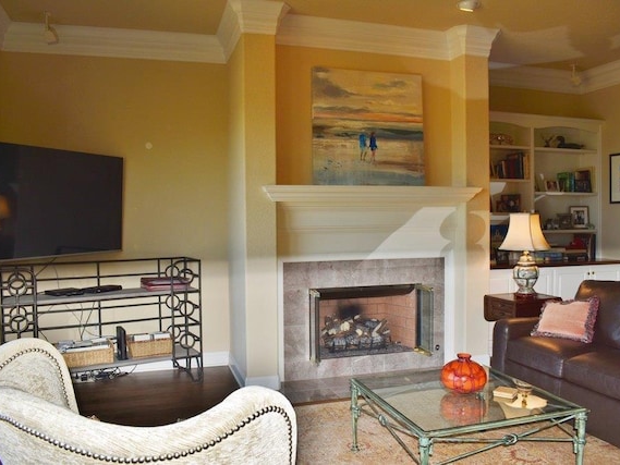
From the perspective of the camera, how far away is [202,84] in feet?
15.2

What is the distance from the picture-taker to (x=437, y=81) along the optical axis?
4.67 metres

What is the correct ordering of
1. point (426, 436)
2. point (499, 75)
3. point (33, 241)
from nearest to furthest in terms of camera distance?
point (426, 436) < point (33, 241) < point (499, 75)

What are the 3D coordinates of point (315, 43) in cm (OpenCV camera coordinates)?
(4, -148, 434)

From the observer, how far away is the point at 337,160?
4376 millimetres

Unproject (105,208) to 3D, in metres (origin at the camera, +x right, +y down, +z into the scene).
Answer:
(-1.57, -0.18, 4.30)

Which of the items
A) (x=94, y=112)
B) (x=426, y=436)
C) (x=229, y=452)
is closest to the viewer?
(x=229, y=452)

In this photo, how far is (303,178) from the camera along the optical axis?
4.33 metres

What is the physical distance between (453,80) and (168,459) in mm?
4222

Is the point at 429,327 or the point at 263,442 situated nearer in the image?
the point at 263,442

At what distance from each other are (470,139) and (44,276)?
140 inches

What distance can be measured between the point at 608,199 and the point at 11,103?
554 cm

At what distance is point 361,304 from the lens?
4682mm

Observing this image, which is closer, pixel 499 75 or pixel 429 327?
pixel 429 327

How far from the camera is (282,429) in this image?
4.09 ft

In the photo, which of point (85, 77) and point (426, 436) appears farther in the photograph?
point (85, 77)

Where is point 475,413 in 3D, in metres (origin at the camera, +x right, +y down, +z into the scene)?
(0.74, 0.81, 2.48)

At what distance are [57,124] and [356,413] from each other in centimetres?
317

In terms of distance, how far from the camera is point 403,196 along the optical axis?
14.2 feet

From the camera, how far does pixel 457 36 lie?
14.8ft

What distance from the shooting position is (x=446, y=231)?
182 inches

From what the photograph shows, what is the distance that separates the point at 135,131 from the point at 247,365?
2066mm

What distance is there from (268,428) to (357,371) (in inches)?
133
